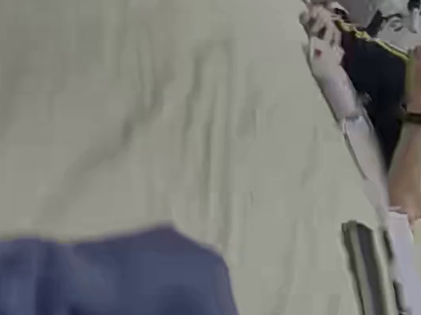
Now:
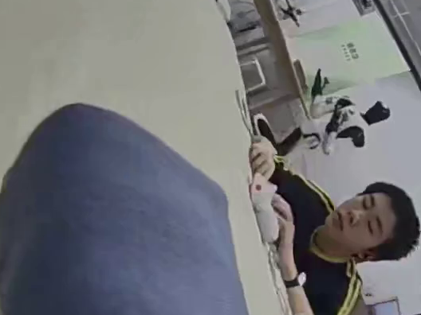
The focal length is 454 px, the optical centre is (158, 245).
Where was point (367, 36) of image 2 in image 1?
out of view
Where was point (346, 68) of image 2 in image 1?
out of view
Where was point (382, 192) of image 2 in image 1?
out of view
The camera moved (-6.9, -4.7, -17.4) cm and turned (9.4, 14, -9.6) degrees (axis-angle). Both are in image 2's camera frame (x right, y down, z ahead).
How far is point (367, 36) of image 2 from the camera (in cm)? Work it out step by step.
In image 1: out of view, so can't triangulate
Estimated depth ≈ 486.0 cm
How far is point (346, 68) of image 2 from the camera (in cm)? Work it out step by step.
In image 1: out of view, so can't triangulate
Estimated depth ≈ 478.4 cm
